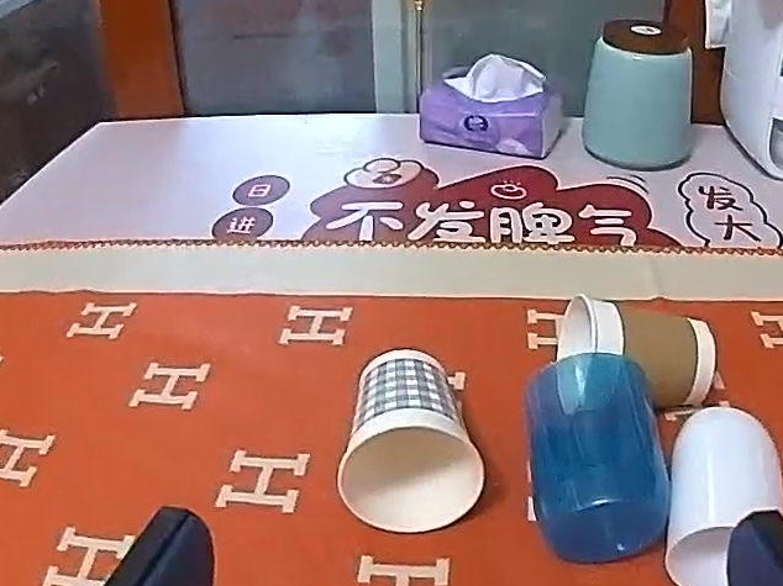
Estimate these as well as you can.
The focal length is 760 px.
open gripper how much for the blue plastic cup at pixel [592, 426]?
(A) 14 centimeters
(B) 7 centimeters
(B) 7 centimeters
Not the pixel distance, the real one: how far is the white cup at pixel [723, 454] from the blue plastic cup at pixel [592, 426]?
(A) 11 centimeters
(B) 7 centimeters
(B) 7 centimeters
